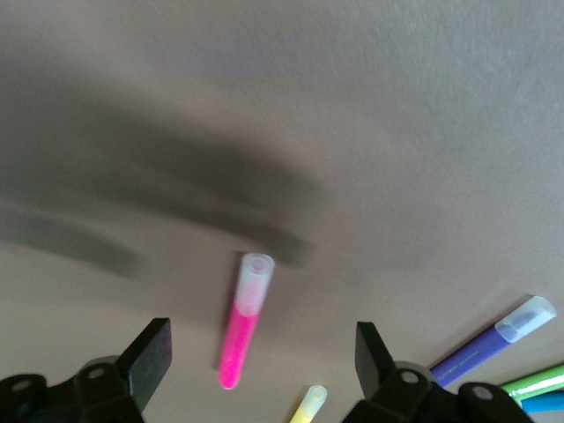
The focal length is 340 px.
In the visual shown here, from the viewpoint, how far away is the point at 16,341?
205 mm

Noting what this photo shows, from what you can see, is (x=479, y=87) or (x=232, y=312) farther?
(x=232, y=312)

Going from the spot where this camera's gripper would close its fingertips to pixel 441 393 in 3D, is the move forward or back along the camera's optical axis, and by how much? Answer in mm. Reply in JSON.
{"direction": "back", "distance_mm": 58}

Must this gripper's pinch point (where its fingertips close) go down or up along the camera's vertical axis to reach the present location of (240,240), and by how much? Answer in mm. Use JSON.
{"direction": "up", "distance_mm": 50}

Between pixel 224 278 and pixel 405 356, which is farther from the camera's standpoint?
pixel 405 356

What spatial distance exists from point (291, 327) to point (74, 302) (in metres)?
0.13

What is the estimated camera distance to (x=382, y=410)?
0.09 meters

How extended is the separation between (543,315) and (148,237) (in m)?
0.25

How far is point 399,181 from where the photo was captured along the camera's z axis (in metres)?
0.15

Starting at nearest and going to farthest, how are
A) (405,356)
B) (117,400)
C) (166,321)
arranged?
(117,400) → (166,321) → (405,356)

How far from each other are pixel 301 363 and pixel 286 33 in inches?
8.86

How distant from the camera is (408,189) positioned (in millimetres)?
151

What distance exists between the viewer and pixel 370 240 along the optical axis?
171 millimetres

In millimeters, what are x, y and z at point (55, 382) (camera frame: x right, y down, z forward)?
(-164, 120, 243)

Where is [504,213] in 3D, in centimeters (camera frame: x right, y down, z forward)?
(10.8, -0.1, 16.6)

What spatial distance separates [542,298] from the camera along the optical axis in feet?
0.72

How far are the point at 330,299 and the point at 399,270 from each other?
44 mm

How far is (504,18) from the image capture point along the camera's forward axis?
107 millimetres

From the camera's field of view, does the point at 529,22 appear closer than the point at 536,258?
Yes

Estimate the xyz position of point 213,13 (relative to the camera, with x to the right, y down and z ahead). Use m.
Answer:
(-0.021, -0.059, 0.100)

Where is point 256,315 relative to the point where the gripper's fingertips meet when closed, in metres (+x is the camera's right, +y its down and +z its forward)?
(-0.005, -0.006, 0.026)

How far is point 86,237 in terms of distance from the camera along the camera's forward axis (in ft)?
0.51

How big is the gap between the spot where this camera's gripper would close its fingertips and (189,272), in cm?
5.2

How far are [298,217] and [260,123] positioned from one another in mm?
49

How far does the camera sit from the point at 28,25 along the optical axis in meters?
0.10

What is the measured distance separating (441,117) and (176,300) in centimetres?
15.9

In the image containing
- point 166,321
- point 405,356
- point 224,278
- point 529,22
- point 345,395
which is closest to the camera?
point 529,22
